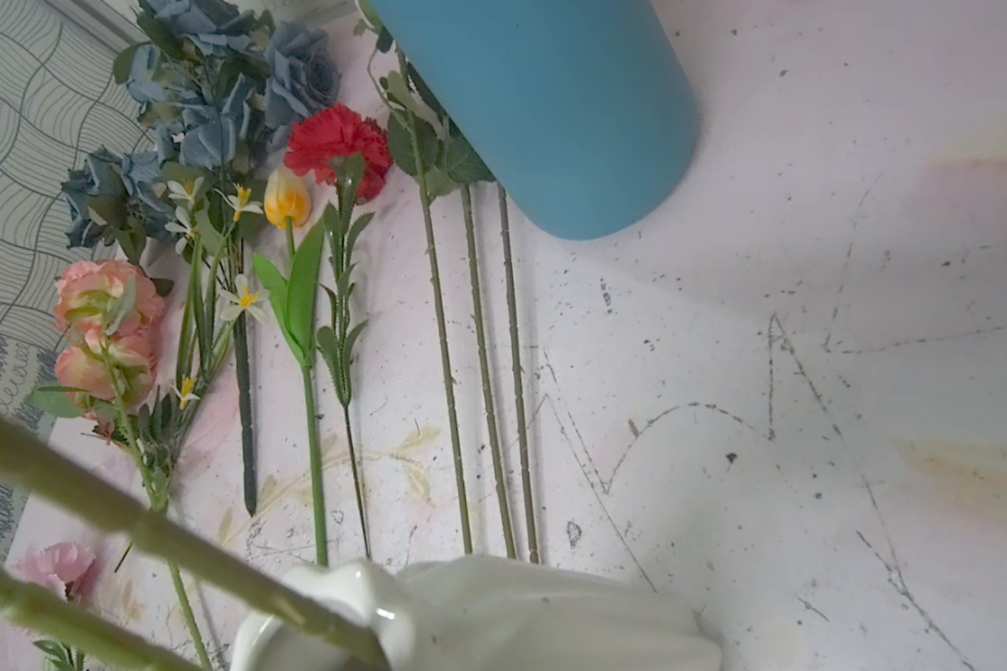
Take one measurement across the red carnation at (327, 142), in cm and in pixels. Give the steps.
Actual span ≈ 6.4 cm
Edge pixels: (294, 128), (389, 168)
Span in pixels = √((389 − 294)² + (168 − 128)²) = 103 px
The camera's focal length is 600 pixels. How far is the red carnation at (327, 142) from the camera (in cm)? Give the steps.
Depth = focal length × actual span / span in pixels = 600 × 6.4 / 103 = 37.3 cm
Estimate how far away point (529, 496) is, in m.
0.291
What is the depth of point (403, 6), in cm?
20.8
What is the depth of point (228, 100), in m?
0.473
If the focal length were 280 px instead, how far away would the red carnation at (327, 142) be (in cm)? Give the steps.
Depth = focal length × actual span / span in pixels = 280 × 6.4 / 103 = 17.4 cm
